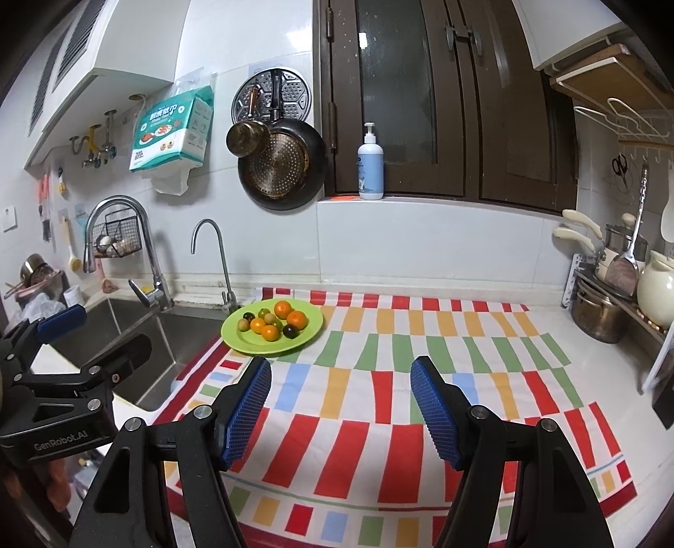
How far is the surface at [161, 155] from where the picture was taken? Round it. 46 cm.
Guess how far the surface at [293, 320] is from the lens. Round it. 52 cm.
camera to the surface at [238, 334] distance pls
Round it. 51 cm.
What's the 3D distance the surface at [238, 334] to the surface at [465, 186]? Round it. 64 cm.
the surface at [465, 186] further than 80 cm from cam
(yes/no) No.
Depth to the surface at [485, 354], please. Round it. 43 cm.
